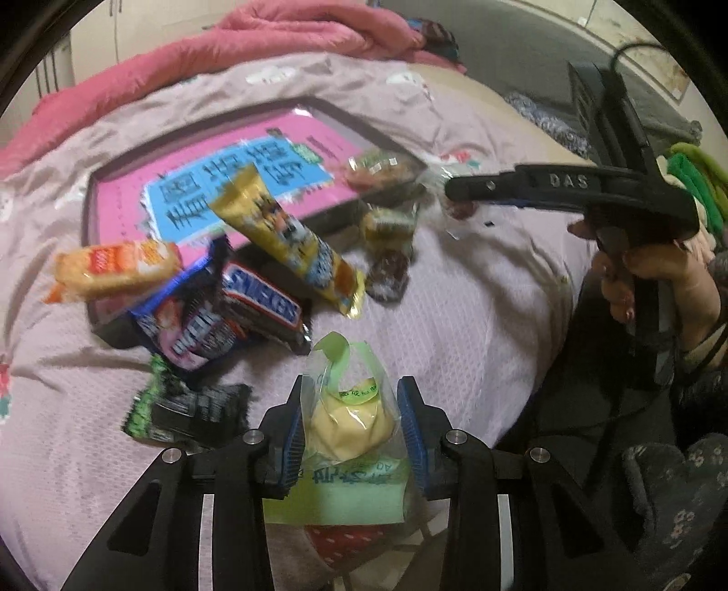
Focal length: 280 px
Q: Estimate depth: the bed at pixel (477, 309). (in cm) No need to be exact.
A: 20 cm
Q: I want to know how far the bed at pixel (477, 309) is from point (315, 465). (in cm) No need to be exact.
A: 16 cm
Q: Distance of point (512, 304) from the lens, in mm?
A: 208 mm
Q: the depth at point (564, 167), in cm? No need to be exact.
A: 10 cm
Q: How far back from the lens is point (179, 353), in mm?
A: 123 mm
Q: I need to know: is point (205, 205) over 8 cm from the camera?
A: yes
